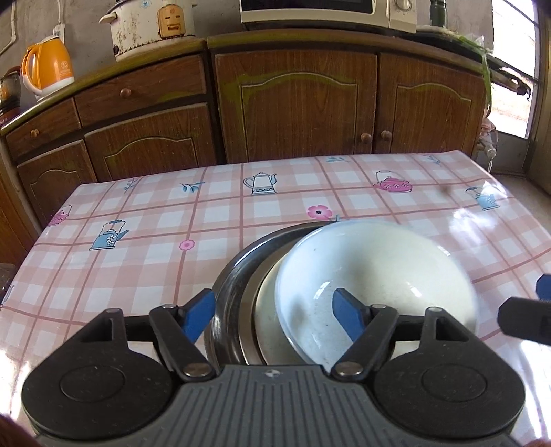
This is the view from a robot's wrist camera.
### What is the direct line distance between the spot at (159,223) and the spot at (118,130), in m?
0.381 meters

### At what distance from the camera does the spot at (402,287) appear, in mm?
166 millimeters

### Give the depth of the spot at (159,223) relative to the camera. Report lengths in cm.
31.5 centimeters

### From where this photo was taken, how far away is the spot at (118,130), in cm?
50.6 centimeters

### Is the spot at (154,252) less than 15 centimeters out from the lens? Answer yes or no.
no

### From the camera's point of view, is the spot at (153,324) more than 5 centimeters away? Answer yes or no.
yes

